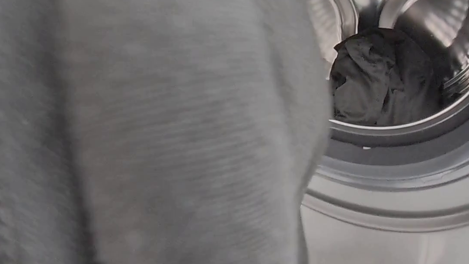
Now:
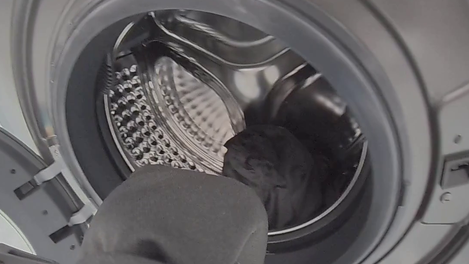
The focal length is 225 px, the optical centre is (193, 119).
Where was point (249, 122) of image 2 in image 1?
[362, 27]
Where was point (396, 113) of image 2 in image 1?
moved
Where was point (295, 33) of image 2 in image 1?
moved
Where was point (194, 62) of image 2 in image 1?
out of view
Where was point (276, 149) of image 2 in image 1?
[395, 50]
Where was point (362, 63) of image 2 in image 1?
moved
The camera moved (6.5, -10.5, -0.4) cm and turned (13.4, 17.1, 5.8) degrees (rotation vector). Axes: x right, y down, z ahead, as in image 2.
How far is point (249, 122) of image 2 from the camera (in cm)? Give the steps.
In image 1: (362, 27)
Lens distortion: too large to triangulate
Depth by eye ≈ 43.4 cm
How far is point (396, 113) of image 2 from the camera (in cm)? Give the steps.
In image 1: it moved, so can't triangulate
Depth by eye ≈ 9.1 cm
